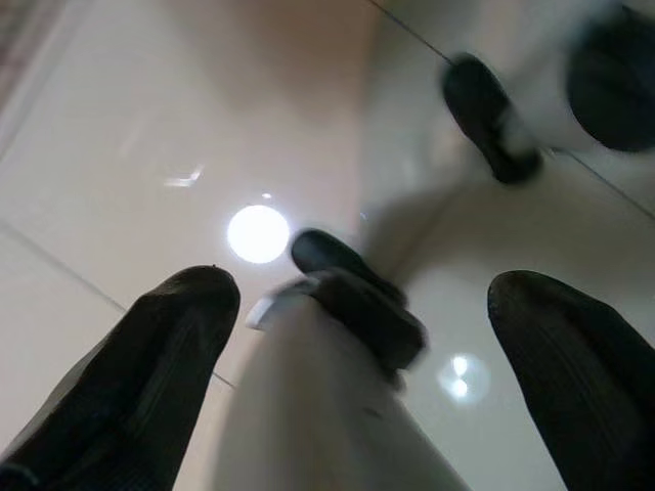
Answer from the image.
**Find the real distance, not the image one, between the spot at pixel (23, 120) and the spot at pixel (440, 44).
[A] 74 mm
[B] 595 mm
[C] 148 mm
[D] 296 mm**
B

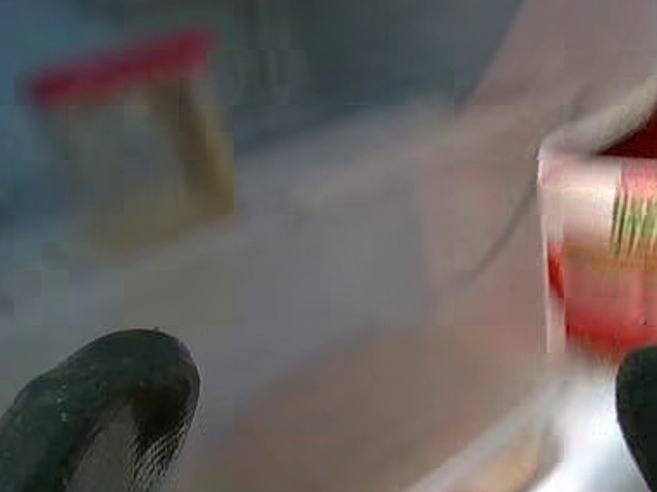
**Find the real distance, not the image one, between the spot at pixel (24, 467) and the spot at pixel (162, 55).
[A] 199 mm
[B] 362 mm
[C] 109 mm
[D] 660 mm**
A

